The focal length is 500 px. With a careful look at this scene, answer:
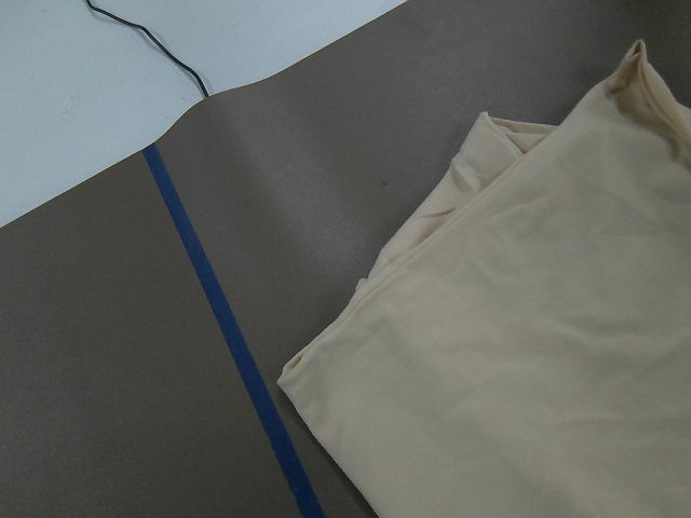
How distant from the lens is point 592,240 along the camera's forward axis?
27.0 cm

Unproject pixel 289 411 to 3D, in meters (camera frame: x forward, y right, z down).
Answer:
(0.265, -0.030, 0.079)

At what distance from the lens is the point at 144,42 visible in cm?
53.6

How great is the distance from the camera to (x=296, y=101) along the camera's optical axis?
33.9 centimetres

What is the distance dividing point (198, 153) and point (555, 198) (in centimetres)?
22.6

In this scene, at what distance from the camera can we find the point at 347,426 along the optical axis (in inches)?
10.11

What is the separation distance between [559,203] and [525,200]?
19 millimetres

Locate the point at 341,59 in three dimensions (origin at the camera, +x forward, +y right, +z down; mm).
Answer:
(345, -3, -139)

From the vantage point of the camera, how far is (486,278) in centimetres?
27.2

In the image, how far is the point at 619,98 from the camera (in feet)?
0.97

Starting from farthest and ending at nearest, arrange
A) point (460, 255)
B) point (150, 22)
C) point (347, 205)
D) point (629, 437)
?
1. point (150, 22)
2. point (347, 205)
3. point (460, 255)
4. point (629, 437)

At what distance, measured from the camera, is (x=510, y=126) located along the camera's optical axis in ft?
1.00

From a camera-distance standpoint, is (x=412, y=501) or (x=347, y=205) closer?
(x=412, y=501)

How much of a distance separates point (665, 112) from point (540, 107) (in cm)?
6.7

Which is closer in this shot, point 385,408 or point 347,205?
point 385,408

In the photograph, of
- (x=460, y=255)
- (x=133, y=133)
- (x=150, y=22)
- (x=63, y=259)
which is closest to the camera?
(x=460, y=255)

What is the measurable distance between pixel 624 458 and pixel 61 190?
0.50 metres

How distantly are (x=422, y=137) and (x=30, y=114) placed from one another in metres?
0.44

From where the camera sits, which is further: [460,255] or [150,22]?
[150,22]

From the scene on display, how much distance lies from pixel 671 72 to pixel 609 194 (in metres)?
0.09

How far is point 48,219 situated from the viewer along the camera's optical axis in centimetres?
33.9

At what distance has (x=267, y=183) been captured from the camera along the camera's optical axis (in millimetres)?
319

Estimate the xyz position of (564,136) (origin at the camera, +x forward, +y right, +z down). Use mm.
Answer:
(295, 128, -74)
